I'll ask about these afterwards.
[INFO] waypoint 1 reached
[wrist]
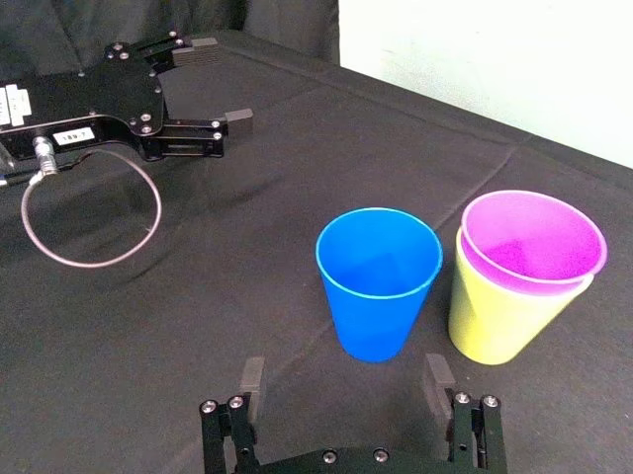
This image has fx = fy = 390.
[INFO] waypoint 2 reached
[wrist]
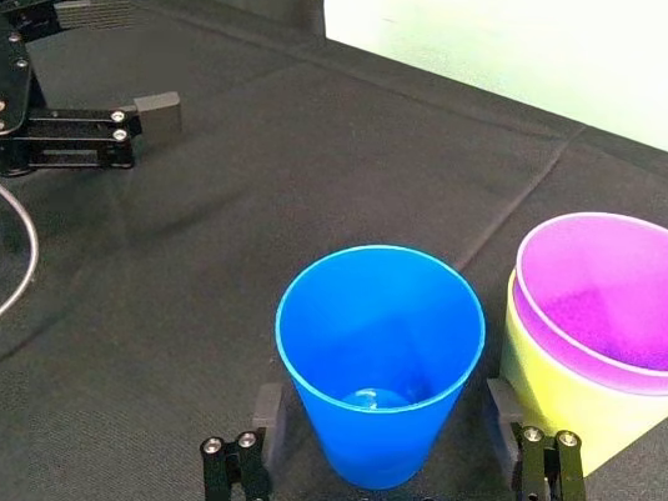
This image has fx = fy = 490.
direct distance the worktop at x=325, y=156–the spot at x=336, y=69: 0.146 m
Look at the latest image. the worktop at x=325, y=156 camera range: 0.360 m
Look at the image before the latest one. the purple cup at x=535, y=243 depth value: 0.219 m
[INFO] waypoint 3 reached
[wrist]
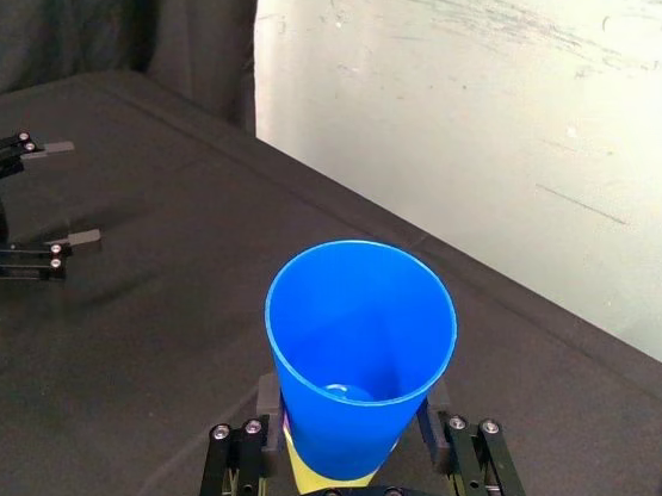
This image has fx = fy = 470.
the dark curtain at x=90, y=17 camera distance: 0.670 m
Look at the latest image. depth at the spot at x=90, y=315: 0.376 m
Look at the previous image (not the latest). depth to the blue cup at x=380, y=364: 0.210 m
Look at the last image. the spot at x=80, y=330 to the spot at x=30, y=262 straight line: 0.105 m
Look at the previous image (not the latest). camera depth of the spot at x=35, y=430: 0.219 m
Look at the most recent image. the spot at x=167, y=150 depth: 0.570 m
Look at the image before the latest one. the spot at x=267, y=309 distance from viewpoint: 0.261 m
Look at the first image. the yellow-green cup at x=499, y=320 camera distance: 0.196 m
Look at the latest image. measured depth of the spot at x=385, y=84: 0.758 m
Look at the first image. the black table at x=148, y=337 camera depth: 0.264 m
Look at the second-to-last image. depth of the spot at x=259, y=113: 0.410 m
